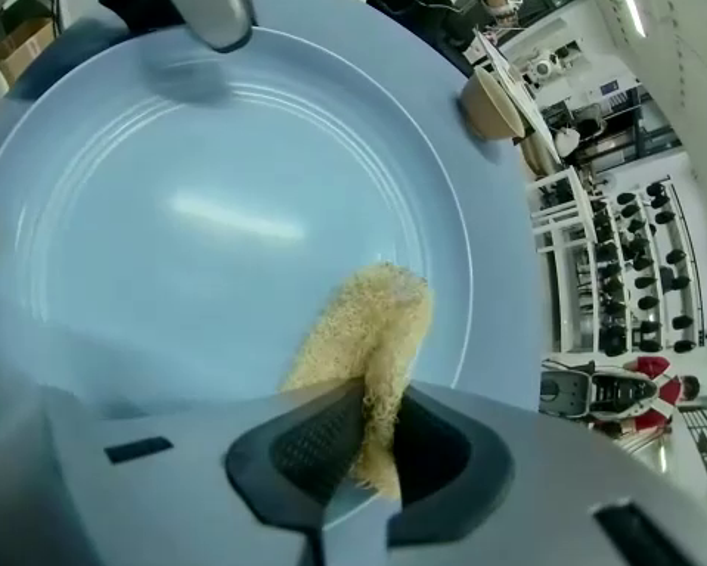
What's the camera's distance to the point at (535, 347)? Answer: 245 mm.
What's the camera's distance to the sponge located at (366, 327)? Answer: 117 mm.
What's the camera's distance to the point at (498, 184)? Answer: 241 mm.
What's the camera's distance to the point at (557, 255)? Answer: 2133 mm.
What's the camera's distance to the point at (400, 305)? Answer: 113 mm.
